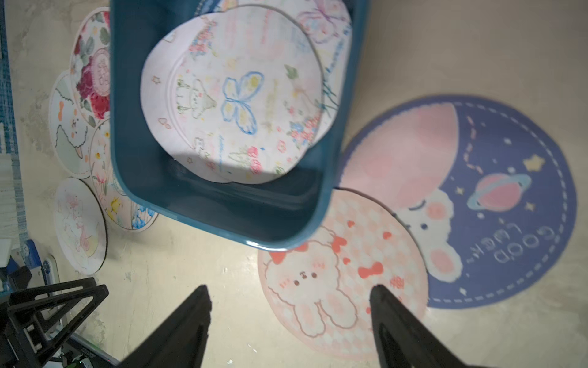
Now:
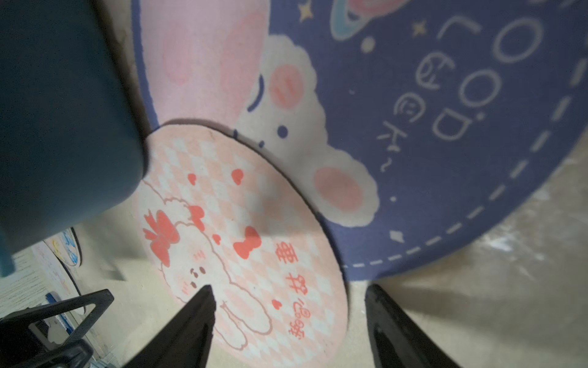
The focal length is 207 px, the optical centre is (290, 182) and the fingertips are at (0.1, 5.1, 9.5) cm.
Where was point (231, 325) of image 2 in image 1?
[316, 317]
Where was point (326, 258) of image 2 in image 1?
[422, 292]
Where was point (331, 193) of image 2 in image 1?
[438, 262]
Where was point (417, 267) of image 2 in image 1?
[466, 308]
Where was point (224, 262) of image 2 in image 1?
[341, 275]
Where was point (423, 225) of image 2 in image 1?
[476, 290]
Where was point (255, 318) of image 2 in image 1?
[343, 316]
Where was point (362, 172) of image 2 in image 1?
[457, 259]
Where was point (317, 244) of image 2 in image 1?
[420, 284]
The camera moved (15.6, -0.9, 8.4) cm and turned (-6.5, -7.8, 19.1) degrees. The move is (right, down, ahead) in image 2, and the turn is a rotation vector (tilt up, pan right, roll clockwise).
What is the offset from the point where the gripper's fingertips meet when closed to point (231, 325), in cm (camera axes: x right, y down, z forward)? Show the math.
In image 1: (316, 317)
Lens distortion: small
With the camera's turn undone = (316, 317) rotated by (6.5, 7.8, -19.1) degrees = (381, 271)
Parallax in x = 381 − 231 = 150 px
Pixels from centre = 381 − 290 = 91 px
Depth = (focal length × move right − pixels from centre × move ahead) / parallax = (207 × 15.6 − 91 × 8.4) / 150 = (3229.2 − 764.4) / 150 = 2464.8 / 150 = 16.4 cm
Right of the camera ≈ -4.7 cm
Down from the camera ≈ 10.5 cm
Offset = (right, down, depth) − fingertips = (-4.7, 10.5, 16.4) − (0.1, 5.1, 9.5) = (-4.8, 5.4, 6.9) cm
Would the fingertips close on that exact spot? no
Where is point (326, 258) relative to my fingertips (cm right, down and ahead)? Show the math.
In image 1: (422, 292)
Lens distortion: small
With the camera's turn undone = (422, 292) rotated by (6.5, 7.8, -19.1) degrees = (487, 218)
Parallax in x = 487 − 326 = 161 px
Pixels from centre = 487 − 290 = 197 px
Depth = (focal length × move right − pixels from centre × move ahead) / parallax = (207 × 15.6 − 197 × 8.4) / 161 = (3229.2 − 1654.8) / 161 = 1574.4 / 161 = 9.8 cm
Right of the camera ≈ 1.7 cm
Down from the camera ≈ 3.3 cm
Offset = (right, down, depth) − fingertips = (1.7, 3.3, 9.8) − (0.1, 5.1, 9.5) = (1.6, -1.8, 0.3) cm
Would the fingertips close on that exact spot? maybe
